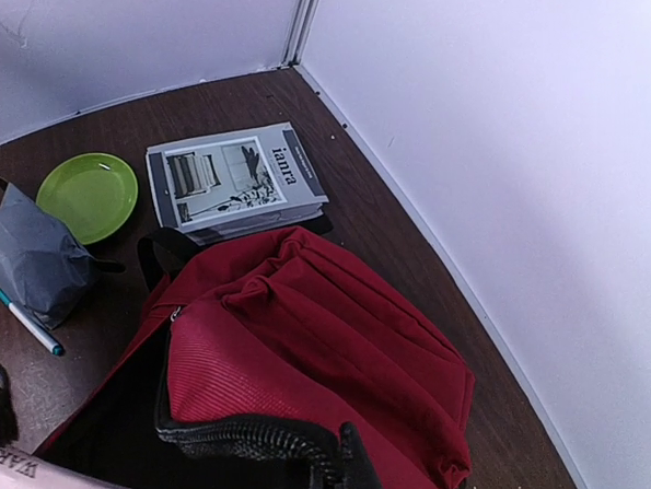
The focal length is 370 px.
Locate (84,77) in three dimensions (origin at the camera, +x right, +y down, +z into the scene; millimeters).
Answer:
(-404, -279, 488)

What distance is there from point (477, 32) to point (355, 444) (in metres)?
0.485

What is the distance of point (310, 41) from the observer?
667 mm

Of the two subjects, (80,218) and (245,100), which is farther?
(245,100)

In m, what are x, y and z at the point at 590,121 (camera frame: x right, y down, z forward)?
(0.294, -0.134, 0.324)

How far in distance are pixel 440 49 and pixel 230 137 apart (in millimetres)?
327

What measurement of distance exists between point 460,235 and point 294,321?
0.316m

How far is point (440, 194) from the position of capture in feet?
1.799

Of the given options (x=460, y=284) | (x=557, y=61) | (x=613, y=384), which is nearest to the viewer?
(x=557, y=61)

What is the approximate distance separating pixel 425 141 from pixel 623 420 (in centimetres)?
51.8

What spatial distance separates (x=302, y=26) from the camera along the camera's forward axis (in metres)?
0.652

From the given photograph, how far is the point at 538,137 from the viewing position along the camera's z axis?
1.264 feet

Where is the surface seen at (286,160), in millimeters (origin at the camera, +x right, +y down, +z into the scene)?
(-57, -121, 524)

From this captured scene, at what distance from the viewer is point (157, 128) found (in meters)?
0.527

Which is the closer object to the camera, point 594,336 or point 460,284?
point 594,336

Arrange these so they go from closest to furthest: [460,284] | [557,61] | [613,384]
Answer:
[557,61]
[613,384]
[460,284]

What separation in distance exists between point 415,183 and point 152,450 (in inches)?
20.49

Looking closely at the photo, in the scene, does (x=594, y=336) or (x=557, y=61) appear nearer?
(x=557, y=61)

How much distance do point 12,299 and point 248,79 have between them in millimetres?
540

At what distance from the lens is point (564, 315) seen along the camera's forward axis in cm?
42.6

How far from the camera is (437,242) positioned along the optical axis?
57.8 cm

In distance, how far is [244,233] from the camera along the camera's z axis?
46.8cm

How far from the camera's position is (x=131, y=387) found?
0.317m
